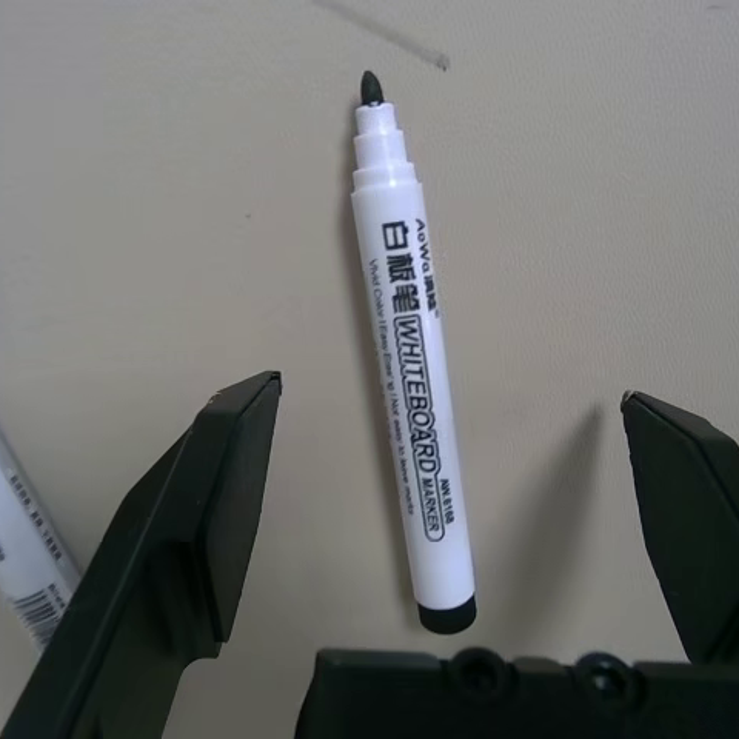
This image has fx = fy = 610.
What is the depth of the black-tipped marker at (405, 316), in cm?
13.4
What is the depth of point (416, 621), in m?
0.156
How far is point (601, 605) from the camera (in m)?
0.158
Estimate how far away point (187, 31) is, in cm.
11.8
